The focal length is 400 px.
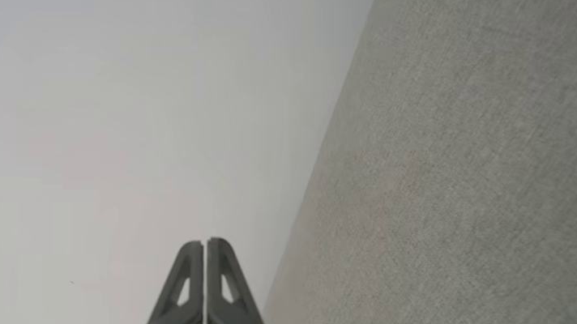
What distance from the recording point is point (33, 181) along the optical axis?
0.542 meters

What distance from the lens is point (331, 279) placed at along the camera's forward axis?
1.114 ft

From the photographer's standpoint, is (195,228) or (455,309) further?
(195,228)

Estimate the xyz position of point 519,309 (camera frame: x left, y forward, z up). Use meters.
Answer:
(-0.092, 0.182, -0.060)

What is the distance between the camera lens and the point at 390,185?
28.4 cm

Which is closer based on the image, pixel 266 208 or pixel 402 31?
pixel 402 31

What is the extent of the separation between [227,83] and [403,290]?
16.01 inches

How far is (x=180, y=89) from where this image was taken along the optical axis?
56.3 cm

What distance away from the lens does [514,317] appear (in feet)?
0.604

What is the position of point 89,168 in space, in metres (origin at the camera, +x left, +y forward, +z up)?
(0.306, 0.574, -0.008)

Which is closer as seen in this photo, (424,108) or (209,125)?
(424,108)

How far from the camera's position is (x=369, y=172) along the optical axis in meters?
0.314

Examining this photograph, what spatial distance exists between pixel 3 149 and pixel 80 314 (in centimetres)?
35.8

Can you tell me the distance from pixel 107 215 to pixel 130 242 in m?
0.066

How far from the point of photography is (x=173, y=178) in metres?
0.620

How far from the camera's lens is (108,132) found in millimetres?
561

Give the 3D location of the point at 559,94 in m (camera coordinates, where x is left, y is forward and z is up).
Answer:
(-0.105, 0.184, 0.026)

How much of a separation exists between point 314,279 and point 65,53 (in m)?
0.428

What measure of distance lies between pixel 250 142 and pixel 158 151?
0.144m

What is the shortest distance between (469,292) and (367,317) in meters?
0.090

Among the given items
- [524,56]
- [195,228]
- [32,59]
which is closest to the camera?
[524,56]

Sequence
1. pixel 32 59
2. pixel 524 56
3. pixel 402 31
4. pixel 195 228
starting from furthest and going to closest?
pixel 195 228, pixel 32 59, pixel 402 31, pixel 524 56

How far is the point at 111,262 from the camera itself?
2.155 ft
